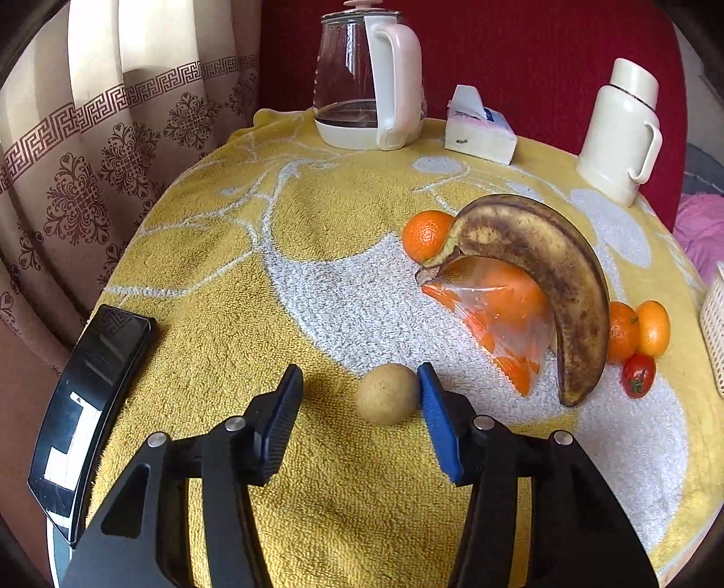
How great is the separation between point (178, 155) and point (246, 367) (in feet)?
2.011

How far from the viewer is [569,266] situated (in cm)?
8.5

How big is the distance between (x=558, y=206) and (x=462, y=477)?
28.9 cm

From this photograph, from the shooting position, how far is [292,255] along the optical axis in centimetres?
18.1

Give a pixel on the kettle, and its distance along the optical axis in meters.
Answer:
(349, 68), 0.244 meters

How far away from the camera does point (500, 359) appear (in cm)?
12.5

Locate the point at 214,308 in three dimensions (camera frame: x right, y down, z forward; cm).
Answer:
(-8.8, 0.6, 15.2)

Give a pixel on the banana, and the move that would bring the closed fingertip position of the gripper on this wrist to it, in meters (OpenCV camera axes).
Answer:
(543, 253), offset (0.073, -0.052, -0.039)

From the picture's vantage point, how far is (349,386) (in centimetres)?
12.7

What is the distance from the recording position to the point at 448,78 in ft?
2.037

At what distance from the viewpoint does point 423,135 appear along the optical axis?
0.335 m

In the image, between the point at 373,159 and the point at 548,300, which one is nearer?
the point at 548,300

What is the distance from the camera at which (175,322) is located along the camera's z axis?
0.147 m

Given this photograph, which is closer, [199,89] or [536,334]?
[536,334]

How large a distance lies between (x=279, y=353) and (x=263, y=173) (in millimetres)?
208

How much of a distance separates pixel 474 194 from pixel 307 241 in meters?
0.158

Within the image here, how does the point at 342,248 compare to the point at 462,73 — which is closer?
the point at 342,248

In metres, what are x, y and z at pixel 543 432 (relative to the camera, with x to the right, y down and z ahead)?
(0.092, 0.067, 0.105)

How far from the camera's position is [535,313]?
11.1 cm
